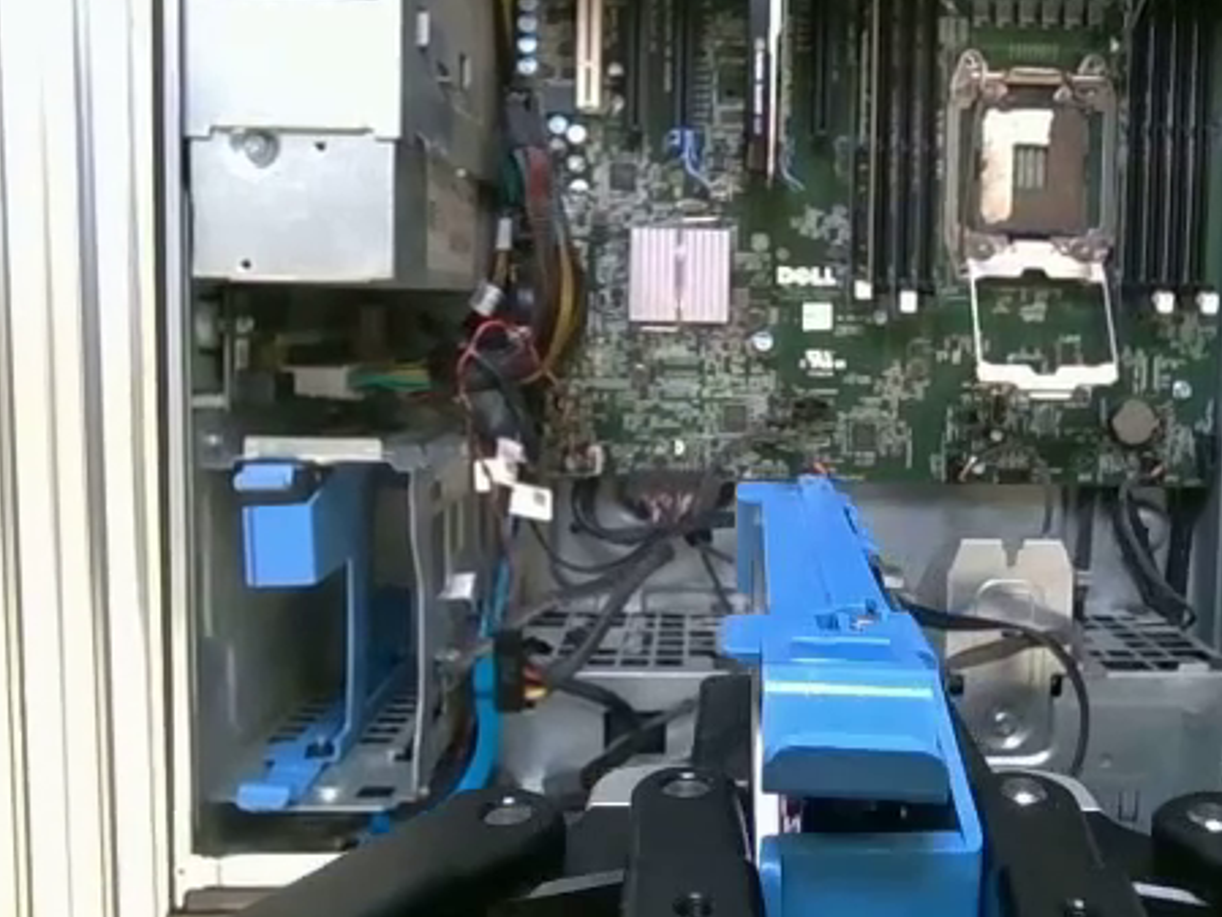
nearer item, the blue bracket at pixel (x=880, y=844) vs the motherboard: blue bracket
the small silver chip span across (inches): 1.8
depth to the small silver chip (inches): 19.0
